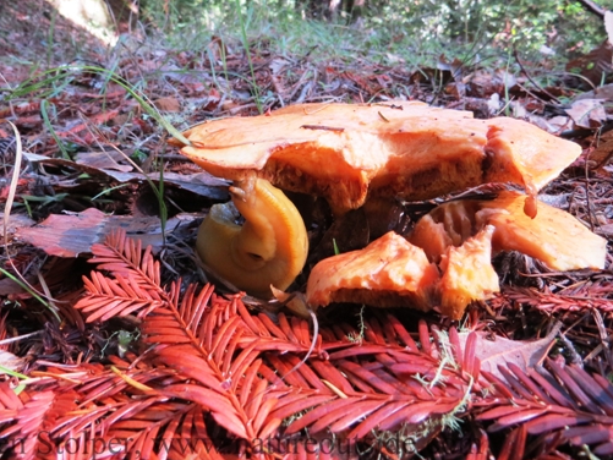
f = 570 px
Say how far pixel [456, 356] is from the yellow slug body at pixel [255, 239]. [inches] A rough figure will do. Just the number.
3
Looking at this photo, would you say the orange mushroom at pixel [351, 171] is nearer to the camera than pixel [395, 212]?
yes
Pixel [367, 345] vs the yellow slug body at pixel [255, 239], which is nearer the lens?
pixel [367, 345]
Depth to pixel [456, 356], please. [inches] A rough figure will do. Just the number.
6
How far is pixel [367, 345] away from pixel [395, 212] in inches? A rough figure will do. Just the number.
3
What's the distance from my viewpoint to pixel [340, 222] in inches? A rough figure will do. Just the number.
9
